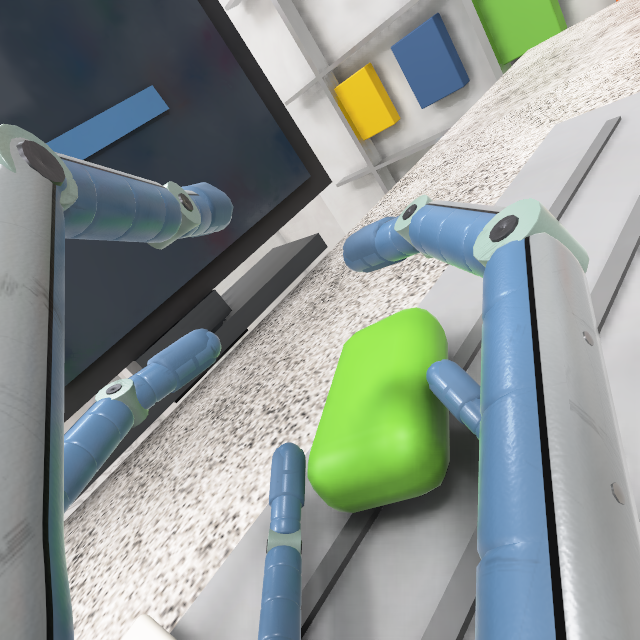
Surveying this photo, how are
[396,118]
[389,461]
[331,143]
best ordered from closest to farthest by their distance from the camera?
[389,461] < [396,118] < [331,143]

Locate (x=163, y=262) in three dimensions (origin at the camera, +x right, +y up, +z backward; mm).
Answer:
(-186, 68, -540)

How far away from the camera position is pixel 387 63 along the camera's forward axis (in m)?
2.02

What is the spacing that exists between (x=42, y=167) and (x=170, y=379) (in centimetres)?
10.1

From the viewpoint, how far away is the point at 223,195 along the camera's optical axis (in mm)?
147

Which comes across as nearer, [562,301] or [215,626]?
[562,301]

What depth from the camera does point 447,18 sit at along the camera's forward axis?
5.736ft

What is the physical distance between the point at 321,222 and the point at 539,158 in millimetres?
2863

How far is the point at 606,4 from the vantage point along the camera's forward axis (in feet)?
4.74

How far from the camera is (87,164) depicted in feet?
0.27

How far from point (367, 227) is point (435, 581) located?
0.398 feet

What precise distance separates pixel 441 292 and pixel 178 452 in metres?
0.29

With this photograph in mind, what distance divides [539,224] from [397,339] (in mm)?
148

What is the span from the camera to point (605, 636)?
3.5 cm

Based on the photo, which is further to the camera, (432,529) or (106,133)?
(106,133)

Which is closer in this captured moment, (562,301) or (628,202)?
(562,301)

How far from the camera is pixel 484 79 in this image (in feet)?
5.96

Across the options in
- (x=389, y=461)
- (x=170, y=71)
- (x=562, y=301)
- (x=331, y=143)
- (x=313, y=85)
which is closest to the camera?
(x=562, y=301)

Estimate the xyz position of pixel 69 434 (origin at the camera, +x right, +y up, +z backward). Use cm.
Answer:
(-7.2, -3.3, -13.1)

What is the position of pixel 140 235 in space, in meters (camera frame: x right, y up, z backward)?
(-0.039, 0.018, -0.099)

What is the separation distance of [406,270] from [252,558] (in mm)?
318

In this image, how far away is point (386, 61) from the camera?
79.28 inches

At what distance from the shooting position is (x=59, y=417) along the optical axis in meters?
0.05
